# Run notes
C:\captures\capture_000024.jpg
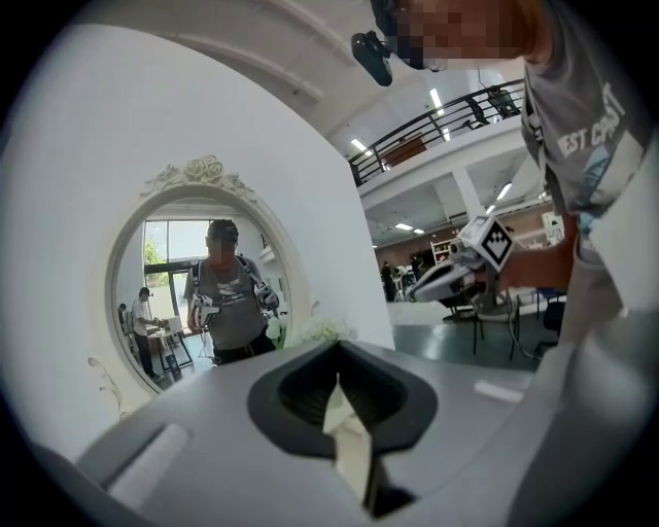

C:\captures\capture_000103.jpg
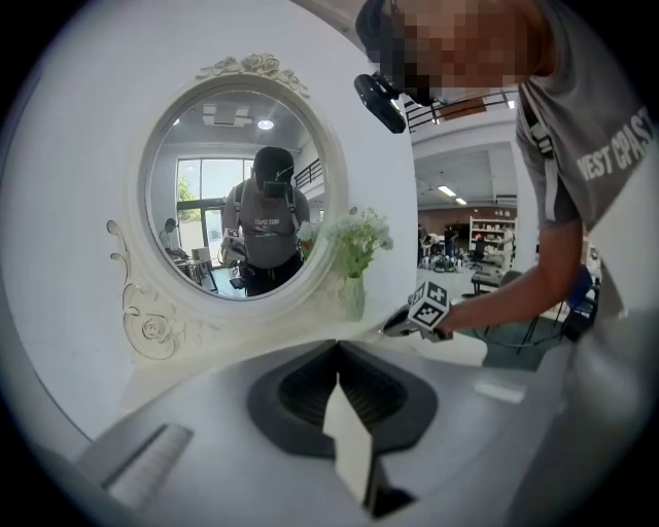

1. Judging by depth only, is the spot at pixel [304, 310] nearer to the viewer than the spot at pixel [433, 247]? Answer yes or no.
Yes
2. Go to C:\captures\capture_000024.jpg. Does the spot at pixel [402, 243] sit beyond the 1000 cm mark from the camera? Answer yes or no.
No
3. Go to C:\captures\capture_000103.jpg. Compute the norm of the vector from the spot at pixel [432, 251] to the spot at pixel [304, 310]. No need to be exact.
Estimated: 596 cm.
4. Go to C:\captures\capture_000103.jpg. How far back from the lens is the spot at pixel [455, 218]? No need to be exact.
The depth is 457 cm.
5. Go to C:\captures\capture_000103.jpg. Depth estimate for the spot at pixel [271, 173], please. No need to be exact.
35 cm or so.
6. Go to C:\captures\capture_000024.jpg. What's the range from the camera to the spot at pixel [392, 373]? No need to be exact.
It's about 6 cm away.
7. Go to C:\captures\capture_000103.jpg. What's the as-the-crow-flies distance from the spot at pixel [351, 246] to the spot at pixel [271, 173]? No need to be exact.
Estimated: 28 cm.
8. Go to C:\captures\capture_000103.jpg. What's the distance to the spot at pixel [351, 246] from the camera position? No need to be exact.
38 cm or so.
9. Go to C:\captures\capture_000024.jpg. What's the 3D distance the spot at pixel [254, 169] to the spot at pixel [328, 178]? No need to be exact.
46 cm or so.
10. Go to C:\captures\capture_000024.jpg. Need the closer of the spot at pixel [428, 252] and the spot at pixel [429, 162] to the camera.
Should be the spot at pixel [429, 162].
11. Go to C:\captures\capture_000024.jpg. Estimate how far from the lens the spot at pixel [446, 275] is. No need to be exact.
Roughly 23 cm from the viewpoint.
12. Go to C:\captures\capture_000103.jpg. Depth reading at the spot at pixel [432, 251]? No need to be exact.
About 503 cm from the camera.
